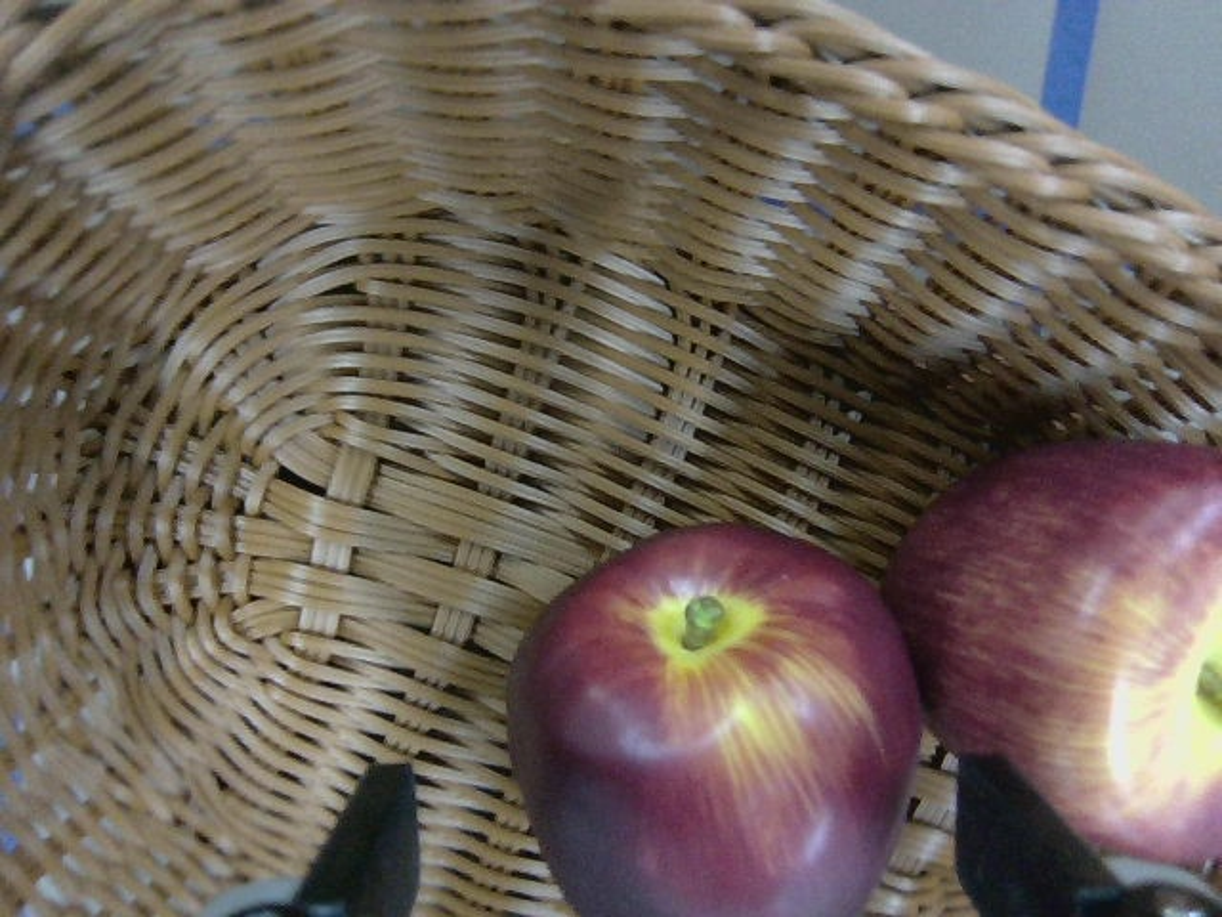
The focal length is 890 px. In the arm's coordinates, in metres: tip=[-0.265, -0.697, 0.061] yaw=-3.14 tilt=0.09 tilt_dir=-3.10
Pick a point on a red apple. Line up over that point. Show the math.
Red apple: at (715, 707)
Spot straight below the gripper: (680, 778)
Error right in the image ~ 0.003 m
Error up in the image ~ 0.019 m
Image right, in the arm's axes = (cos(yaw), sin(yaw)) = (cos(-3.14), sin(-3.14)) = (-1.000, -0.002)
Image up, in the arm's axes = (-sin(yaw), cos(yaw)) = (0.002, -1.000)
Move = error right * image right + error up * image up = 0.003 * (-1.000, -0.002) + 0.019 * (0.002, -1.000) = (-0.003, -0.019) m
Target = tip + move = (-0.265, -0.697) + (-0.003, -0.019) = (-0.268, -0.716) m
Distance to move = sqrt((-0.003)**2 + (-0.019)**2) = 0.019 m
Lined up before the move (within 0.02 m)? 0.019 < 0.02, so yes
